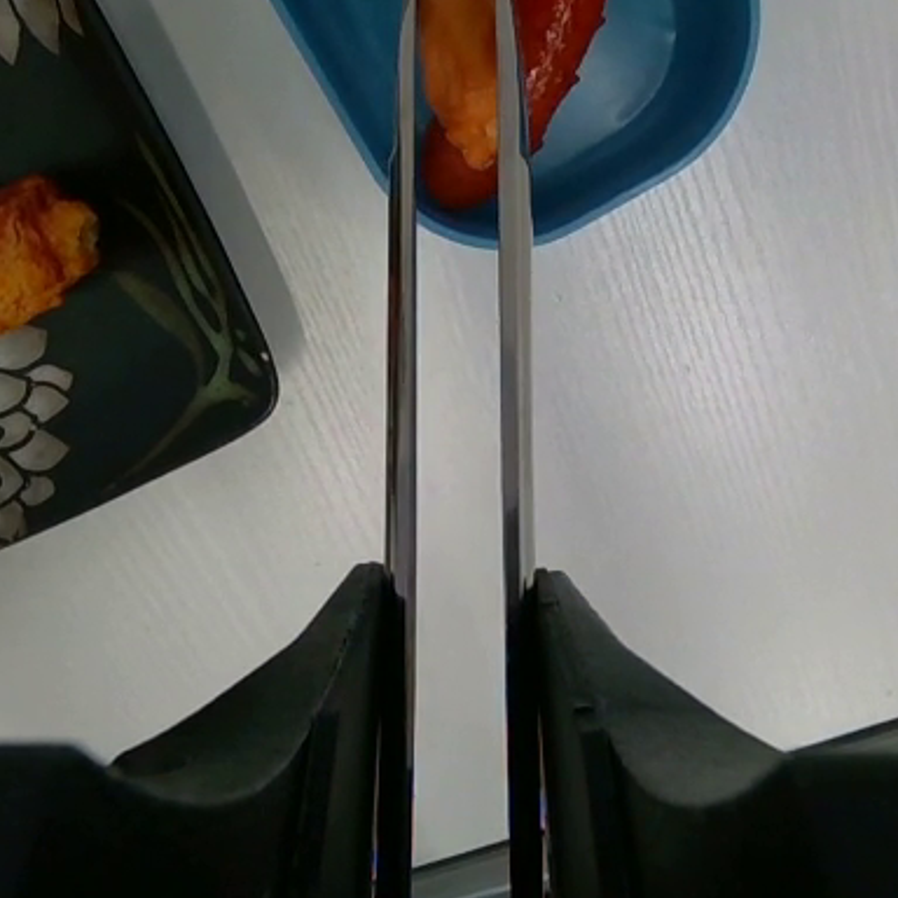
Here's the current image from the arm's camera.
If the wrist turned the camera away from the bright-blue lunch box at <674, 99>, would it be turning right or left? -> left
Laying a cloth over one half of the frame, left or right, which half leaves the part of the bright-blue lunch box at <674, 99> covered? -> right
